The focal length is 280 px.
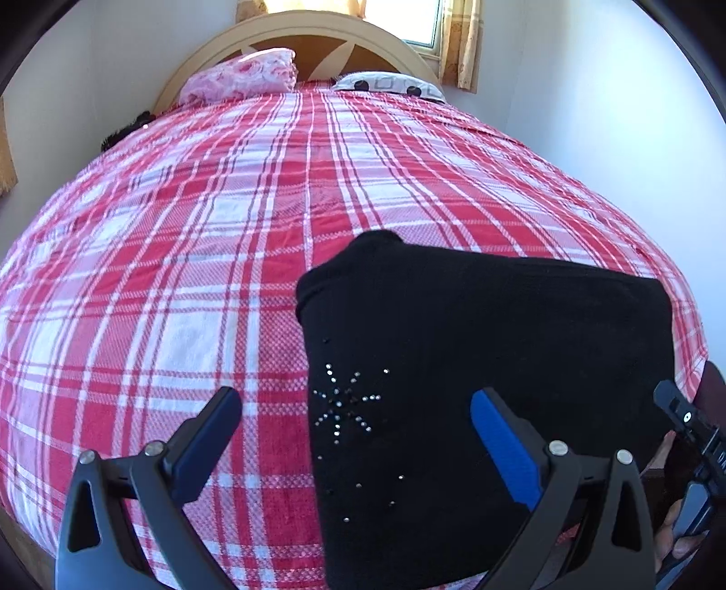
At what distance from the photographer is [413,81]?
1.054 metres

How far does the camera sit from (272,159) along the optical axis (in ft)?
1.114

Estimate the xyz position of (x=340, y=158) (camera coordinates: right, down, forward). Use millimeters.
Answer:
(-19, -214, 351)

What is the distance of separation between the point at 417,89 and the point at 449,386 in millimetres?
1521

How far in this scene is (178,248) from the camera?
21.0 centimetres

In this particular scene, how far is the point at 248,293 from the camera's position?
0.181m

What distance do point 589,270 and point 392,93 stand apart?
1.385 meters

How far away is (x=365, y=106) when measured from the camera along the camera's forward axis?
0.703m

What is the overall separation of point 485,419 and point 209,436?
0.314 ft

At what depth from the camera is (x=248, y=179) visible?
29.6cm

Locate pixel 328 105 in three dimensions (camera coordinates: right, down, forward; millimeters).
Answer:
(-79, -626, 683)

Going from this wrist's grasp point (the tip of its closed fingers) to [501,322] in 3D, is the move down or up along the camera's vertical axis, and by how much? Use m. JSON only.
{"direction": "up", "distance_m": 0.029}

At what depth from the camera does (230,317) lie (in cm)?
16.7

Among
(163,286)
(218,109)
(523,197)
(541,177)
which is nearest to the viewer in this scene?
(163,286)

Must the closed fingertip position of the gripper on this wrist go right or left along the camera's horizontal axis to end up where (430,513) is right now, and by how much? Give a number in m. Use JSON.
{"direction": "right", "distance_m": 0.030}

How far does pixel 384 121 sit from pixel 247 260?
23.05 inches

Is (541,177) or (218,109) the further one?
(218,109)

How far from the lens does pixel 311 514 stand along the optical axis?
0.103 m

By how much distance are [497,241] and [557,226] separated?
113mm

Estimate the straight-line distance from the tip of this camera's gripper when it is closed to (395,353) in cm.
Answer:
2.9

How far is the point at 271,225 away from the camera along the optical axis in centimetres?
23.6

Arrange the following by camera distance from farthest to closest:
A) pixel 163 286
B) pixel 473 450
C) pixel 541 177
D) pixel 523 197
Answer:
1. pixel 541 177
2. pixel 523 197
3. pixel 163 286
4. pixel 473 450

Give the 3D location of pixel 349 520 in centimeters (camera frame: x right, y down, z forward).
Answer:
(-0.2, 7.9, 8.4)

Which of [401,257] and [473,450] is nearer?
[473,450]

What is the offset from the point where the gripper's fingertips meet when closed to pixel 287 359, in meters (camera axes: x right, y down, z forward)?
(-0.038, -0.007, 0.023)

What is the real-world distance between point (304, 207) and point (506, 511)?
0.903ft

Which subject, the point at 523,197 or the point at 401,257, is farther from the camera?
the point at 523,197
